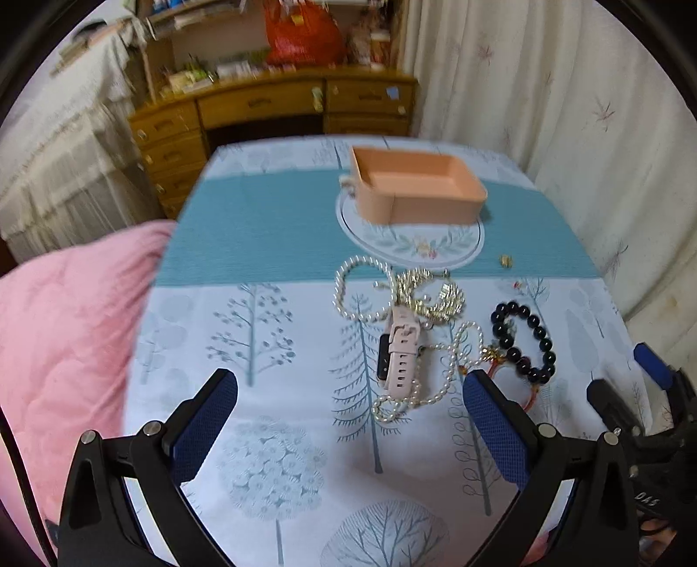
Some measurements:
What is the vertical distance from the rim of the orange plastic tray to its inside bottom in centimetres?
roughly 5 centimeters
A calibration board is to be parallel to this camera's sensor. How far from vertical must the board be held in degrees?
roughly 53°
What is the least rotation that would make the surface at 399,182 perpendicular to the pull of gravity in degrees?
roughly 3°
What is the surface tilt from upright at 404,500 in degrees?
roughly 90°
